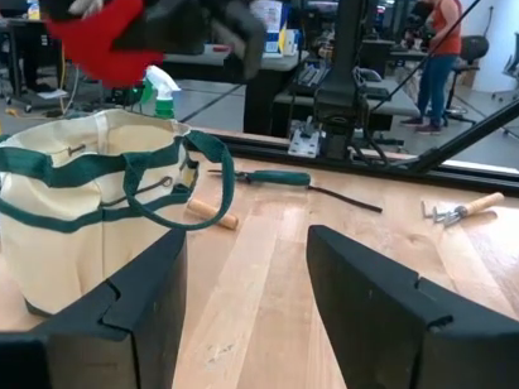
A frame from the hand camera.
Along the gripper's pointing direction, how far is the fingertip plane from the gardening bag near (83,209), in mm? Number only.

190

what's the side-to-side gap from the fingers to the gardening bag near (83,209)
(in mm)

left: 106

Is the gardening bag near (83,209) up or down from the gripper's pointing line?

down

